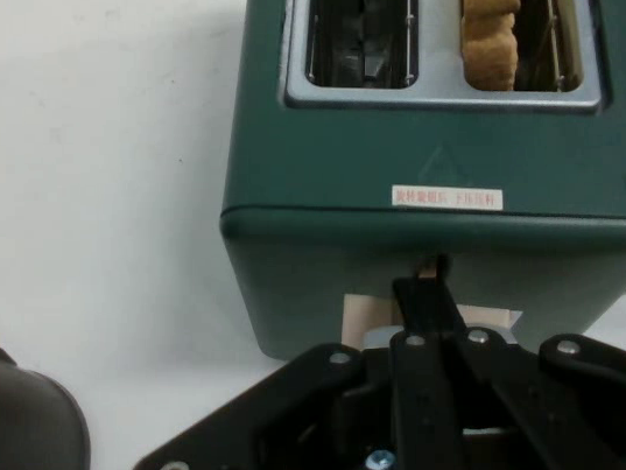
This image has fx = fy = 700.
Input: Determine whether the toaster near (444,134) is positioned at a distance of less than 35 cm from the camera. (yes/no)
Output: yes
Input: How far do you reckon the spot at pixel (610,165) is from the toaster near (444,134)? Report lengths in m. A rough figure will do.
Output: approx 0.05 m
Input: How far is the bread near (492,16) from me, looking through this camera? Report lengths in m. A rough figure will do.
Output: It's 0.21 m away.
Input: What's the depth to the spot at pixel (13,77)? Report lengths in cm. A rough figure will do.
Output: It's about 42 cm away.
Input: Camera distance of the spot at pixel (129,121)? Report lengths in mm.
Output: I'd estimate 411 mm.
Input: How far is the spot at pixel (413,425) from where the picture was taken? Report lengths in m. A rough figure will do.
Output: About 0.11 m from the camera.
